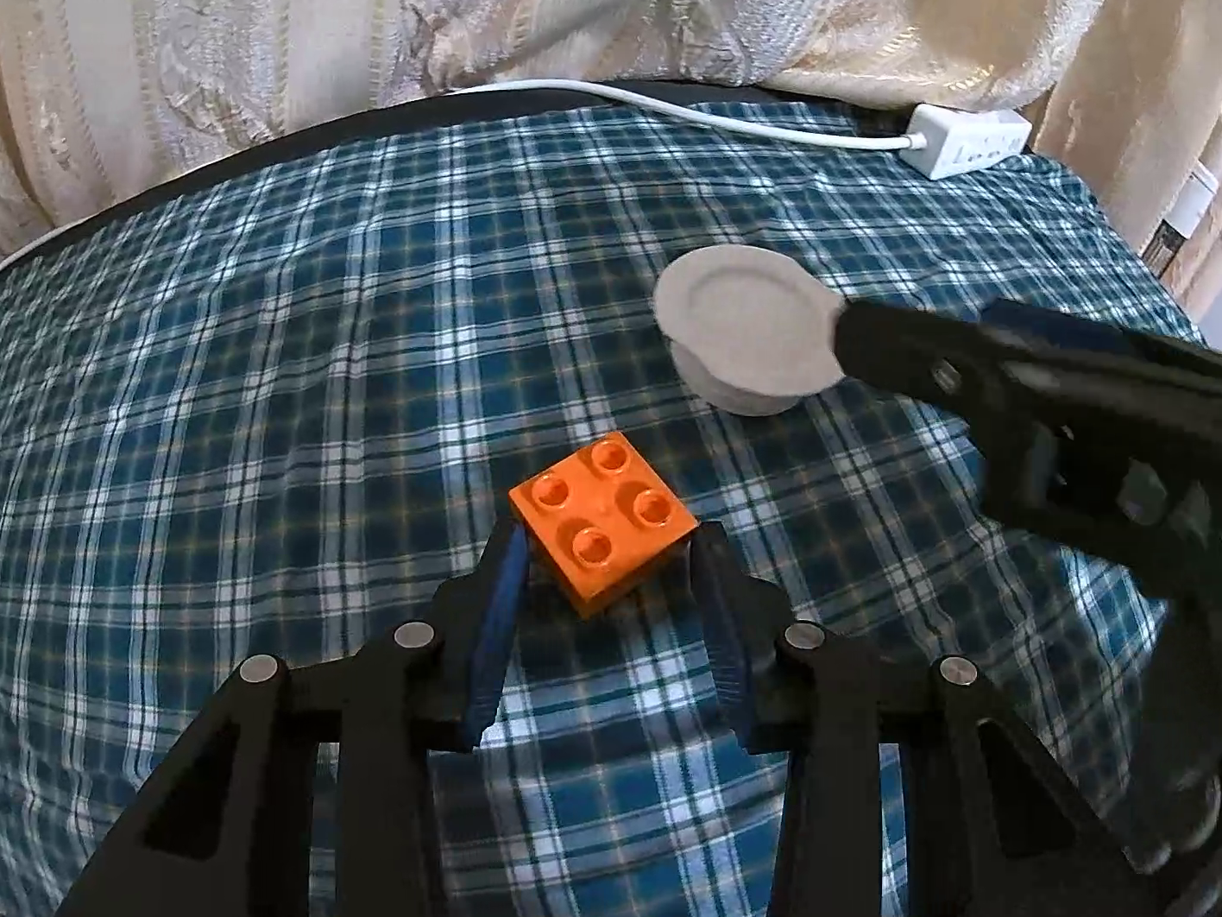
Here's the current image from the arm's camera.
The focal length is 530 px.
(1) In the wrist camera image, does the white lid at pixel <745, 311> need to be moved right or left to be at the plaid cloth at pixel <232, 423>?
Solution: left
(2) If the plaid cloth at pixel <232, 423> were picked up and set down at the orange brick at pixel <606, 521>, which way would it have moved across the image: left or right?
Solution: right
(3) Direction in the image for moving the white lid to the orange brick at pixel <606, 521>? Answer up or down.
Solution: down
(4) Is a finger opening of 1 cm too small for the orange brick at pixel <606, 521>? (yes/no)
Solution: yes
